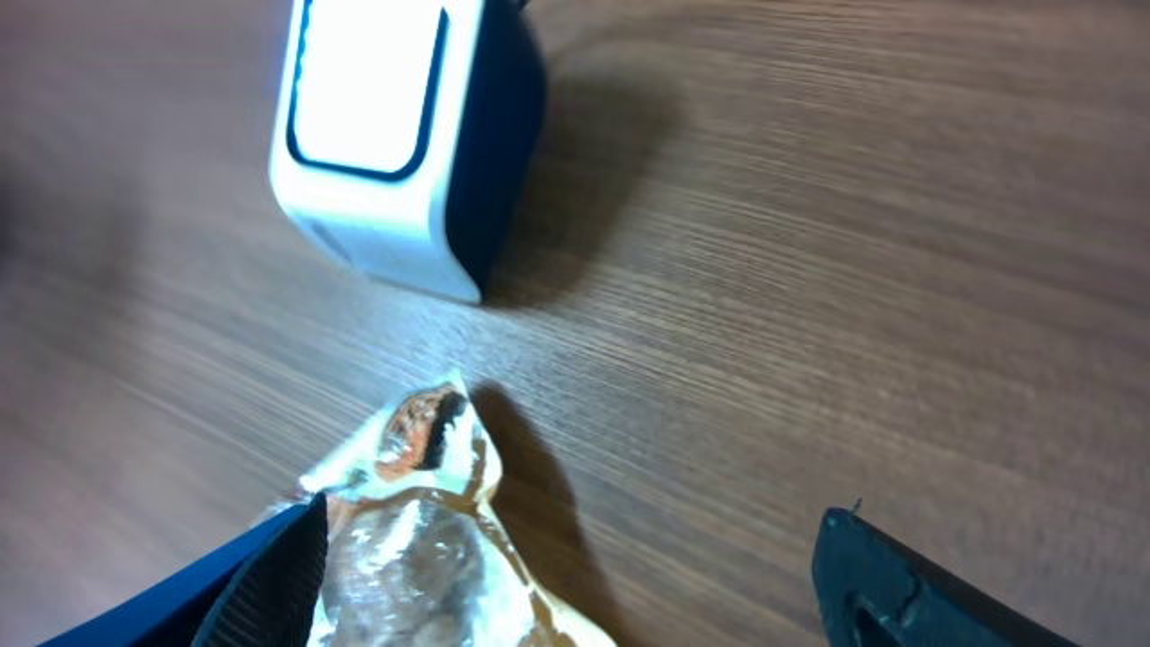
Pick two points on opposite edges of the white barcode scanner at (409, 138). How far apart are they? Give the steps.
Actual size ≈ 9.8 cm
Edge pixels: (277, 117), (529, 157)
Apparent size = √((529 - 277)² + (157 - 117)²) = 255 px
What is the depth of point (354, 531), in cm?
21.0
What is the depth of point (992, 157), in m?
0.20
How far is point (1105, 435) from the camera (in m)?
0.17
